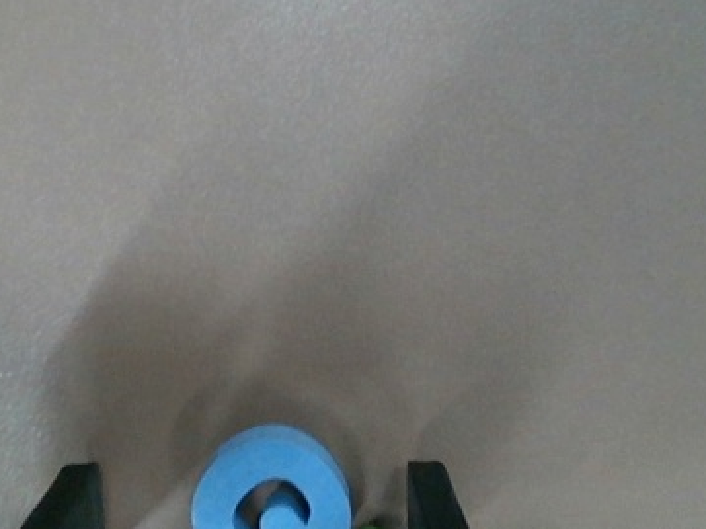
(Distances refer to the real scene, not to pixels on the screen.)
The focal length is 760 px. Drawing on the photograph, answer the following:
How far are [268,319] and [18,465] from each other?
0.061 m

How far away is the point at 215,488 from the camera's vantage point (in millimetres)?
150

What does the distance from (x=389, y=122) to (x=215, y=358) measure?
0.196 feet

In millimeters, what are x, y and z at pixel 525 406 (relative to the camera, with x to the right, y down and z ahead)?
(36, 29, 161)

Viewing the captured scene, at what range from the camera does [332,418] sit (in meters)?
0.159

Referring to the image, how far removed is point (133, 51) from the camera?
0.145 meters

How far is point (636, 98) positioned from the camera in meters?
0.153

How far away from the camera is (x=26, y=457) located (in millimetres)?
155

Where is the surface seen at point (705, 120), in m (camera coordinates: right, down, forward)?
(0.071, -0.029, 0.155)

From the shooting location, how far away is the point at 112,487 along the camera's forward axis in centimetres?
15.8

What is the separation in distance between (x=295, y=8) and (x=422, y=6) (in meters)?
0.025

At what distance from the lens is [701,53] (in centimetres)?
15.3

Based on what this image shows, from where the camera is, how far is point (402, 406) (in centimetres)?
15.9

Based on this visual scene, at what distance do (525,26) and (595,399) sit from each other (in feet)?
0.255
